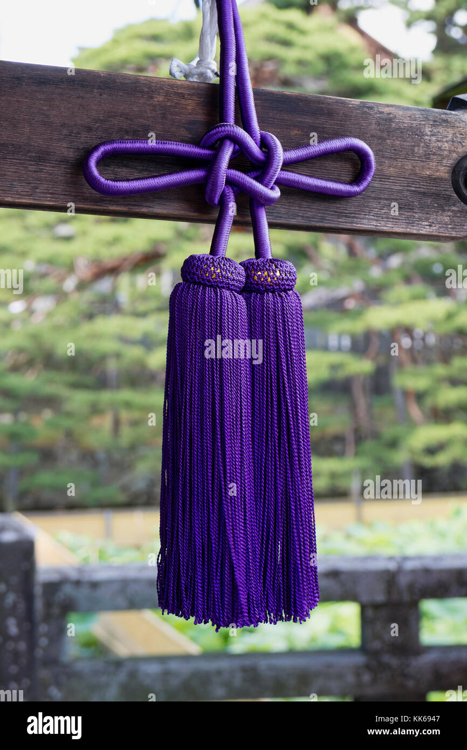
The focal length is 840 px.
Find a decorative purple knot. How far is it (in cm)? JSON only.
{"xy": [229, 175], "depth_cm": 61.0}
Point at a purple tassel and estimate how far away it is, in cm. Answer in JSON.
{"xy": [208, 452], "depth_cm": 57.3}
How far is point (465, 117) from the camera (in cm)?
69.7
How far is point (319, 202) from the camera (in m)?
0.66
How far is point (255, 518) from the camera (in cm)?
58.6
